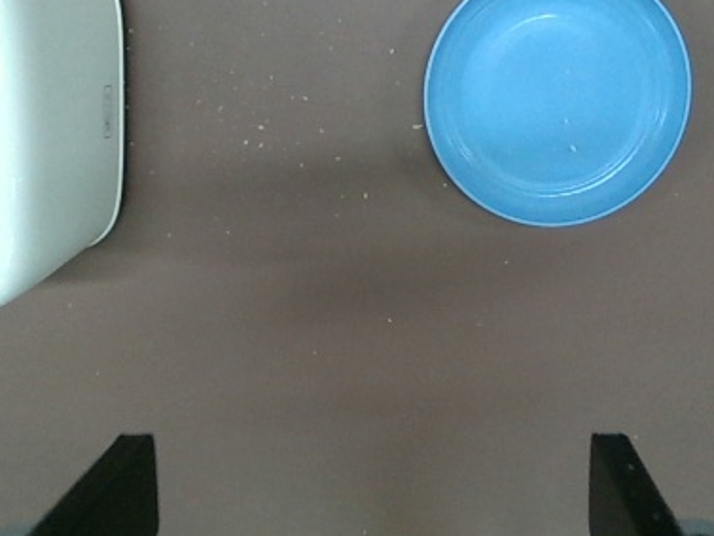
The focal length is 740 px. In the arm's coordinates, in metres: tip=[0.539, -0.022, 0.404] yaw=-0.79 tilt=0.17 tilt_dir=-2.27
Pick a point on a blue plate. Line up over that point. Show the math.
Blue plate: pixel (557, 78)
Going straight down, the gripper lands at: (400, 114)
Error right in the image: about 0.119 m
Error up in the image: about 0.026 m
Image right, in the arm's axes = (cos(yaw), sin(yaw)) = (cos(-0.79), sin(-0.79)) = (0.704, -0.710)
Image up, in the arm's axes = (-sin(yaw), cos(yaw)) = (0.710, 0.704)
Move = error right * image right + error up * image up = 0.119 * (0.704, -0.710) + 0.026 * (0.710, 0.704) = (0.102, -0.066) m
New position = tip + move = (0.539, -0.022) + (0.102, -0.066) = (0.641, -0.088) m
Length of the move = sqrt(0.102^2 + (-0.066)^2) = 0.121 m
Lined up already (within 0.02 m)? 0.121 >= 0.02, so no
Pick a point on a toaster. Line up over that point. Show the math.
Toaster: pixel (6, 2)
Going straight down, the gripper lands at: (400, 114)
Error right in the image: about -0.208 m
Error up in the image: about 0.093 m
Image right, in the arm's axes = (cos(yaw), sin(yaw)) = (cos(-0.79), sin(-0.79)) = (0.704, -0.710)
Image up, in the arm's axes = (-sin(yaw), cos(yaw)) = (0.710, 0.704)
Move = error right * image right + error up * image up = -0.208 * (0.704, -0.710) + 0.093 * (0.710, 0.704) = (-0.080, 0.213) m
New position = tip + move = (0.539, -0.022) + (-0.080, 0.213) = (0.459, 0.191) m
Length of the move = sqrt((-0.080)^2 + 0.213^2) = 0.228 m
Lined up already (within 0.02 m)? 0.228 >= 0.02, so no
